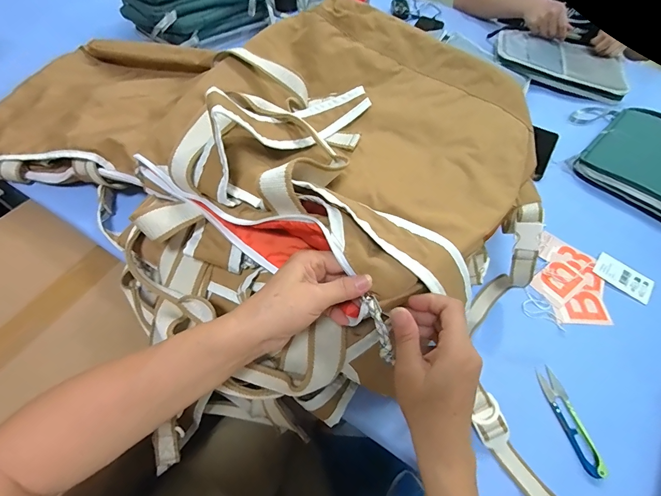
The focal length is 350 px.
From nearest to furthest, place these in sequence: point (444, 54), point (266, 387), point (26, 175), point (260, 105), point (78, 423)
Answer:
point (78, 423) → point (266, 387) → point (260, 105) → point (444, 54) → point (26, 175)

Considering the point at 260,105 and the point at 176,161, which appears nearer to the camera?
the point at 176,161

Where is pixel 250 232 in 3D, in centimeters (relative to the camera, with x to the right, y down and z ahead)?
(-8.4, -1.6, 36.3)

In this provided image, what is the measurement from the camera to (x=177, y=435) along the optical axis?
0.416 meters

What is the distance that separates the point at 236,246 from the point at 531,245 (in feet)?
1.128

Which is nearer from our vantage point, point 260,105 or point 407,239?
point 407,239

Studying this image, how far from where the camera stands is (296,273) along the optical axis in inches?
11.19

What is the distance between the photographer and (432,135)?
430mm

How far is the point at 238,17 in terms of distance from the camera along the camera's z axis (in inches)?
33.68

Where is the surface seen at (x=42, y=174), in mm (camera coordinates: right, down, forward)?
(-466, -119, 563)

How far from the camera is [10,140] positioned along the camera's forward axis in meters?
0.564

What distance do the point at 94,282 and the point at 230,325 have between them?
37.3 centimetres

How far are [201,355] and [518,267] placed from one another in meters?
0.374

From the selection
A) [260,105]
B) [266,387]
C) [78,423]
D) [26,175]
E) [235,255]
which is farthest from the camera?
[26,175]

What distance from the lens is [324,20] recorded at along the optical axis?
49.8 cm

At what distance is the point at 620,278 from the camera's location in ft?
1.762

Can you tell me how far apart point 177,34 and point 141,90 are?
23.5 cm

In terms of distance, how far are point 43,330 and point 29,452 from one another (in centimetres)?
29.8

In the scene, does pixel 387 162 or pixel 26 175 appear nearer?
pixel 387 162

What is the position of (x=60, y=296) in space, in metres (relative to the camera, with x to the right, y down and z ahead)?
(-0.384, 0.070, 0.497)

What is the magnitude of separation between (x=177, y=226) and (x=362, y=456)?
93.4 cm

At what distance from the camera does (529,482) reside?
1.183 ft

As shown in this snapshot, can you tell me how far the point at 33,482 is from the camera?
24.3 cm
